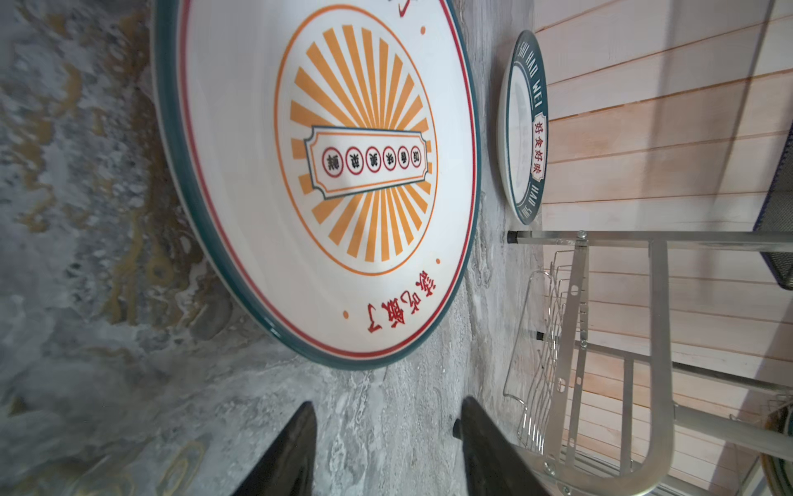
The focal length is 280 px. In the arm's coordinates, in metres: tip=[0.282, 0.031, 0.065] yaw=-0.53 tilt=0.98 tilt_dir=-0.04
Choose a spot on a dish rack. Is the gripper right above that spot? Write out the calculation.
Dish rack: pixel (546, 450)
Going straight down, the gripper lands at: (300, 367)
Gap right in the image: about 0.180 m
Gap up in the image: about -0.111 m
Image right, in the arm's axes = (cos(yaw), sin(yaw)) = (cos(-0.53), sin(-0.53)) = (0.863, -0.506)
Image up, in the arm's axes = (-sin(yaw), cos(yaw)) = (0.506, 0.863)
Move = gap right * image right + gap up * image up = 0.180 * (0.863, -0.506) + (-0.111) * (0.506, 0.863) = (0.099, -0.187) m
Target = tip + move = (0.282, 0.031) + (0.099, -0.187) = (0.381, -0.156) m
Distance to move = sqrt(0.099^2 + (-0.187)^2) = 0.212 m
Lined up (within 0.02 m)? 0.212 >= 0.02, so no
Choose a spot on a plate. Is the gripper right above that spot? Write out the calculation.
Plate: pixel (521, 131)
Going straight down, the gripper lands at: (300, 367)
Gap right in the image: about 0.344 m
Gap up in the image: about 0.186 m
Image right, in the arm's axes = (cos(yaw), sin(yaw)) = (cos(-0.53), sin(-0.53)) = (0.863, -0.506)
Image up, in the arm's axes = (-sin(yaw), cos(yaw)) = (0.506, 0.863)
Move = gap right * image right + gap up * image up = 0.344 * (0.863, -0.506) + 0.186 * (0.506, 0.863) = (0.391, -0.014) m
Target = tip + move = (0.282, 0.031) + (0.391, -0.014) = (0.673, 0.017) m
Distance to move = sqrt(0.391^2 + (-0.014)^2) = 0.391 m
Lined up (within 0.02 m)? 0.391 >= 0.02, so no
